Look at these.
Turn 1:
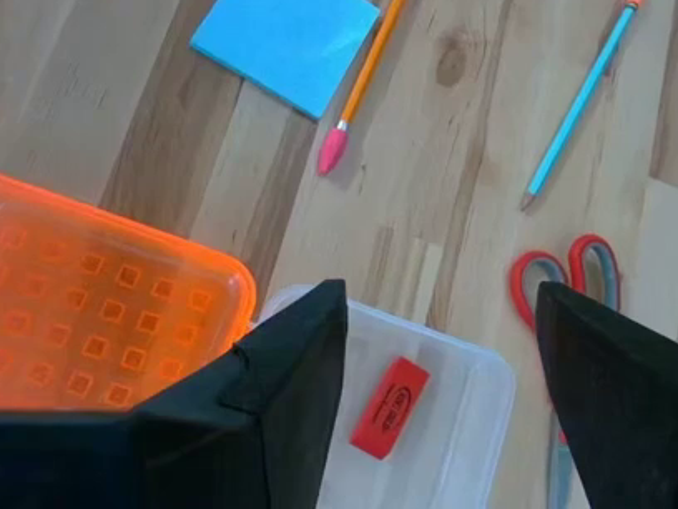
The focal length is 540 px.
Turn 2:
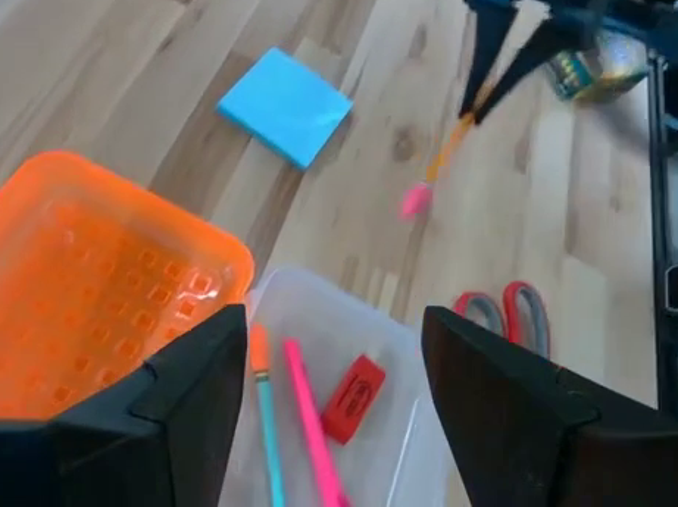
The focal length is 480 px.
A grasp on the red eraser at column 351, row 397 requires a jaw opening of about 2.2 cm.
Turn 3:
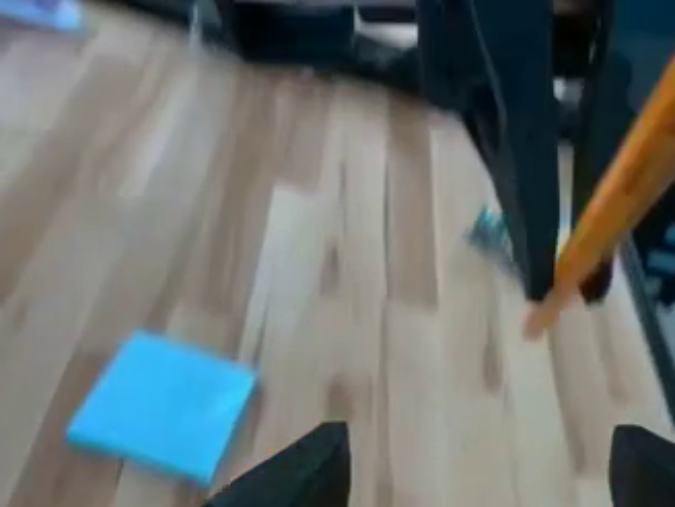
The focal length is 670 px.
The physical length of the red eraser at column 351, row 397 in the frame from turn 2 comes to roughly 5.0 cm.
